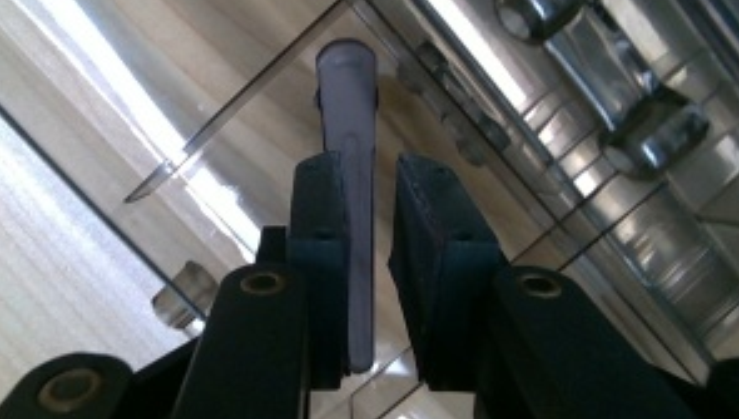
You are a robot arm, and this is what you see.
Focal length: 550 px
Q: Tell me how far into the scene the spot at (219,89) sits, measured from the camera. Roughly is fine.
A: Around 15 cm.
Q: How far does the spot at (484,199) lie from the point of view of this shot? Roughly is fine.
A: Around 17 cm.
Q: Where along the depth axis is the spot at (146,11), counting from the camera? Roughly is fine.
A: Around 15 cm.
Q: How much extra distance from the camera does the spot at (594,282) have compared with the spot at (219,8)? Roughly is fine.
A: Around 3 cm.
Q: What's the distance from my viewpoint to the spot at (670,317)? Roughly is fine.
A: Around 19 cm.
